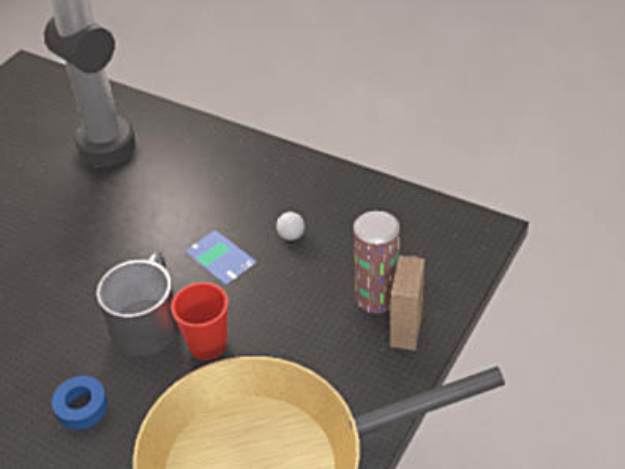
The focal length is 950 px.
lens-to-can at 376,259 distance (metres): 1.12
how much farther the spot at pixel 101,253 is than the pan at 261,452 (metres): 0.23
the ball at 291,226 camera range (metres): 1.26
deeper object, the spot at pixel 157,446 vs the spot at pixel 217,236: spot at pixel 217,236
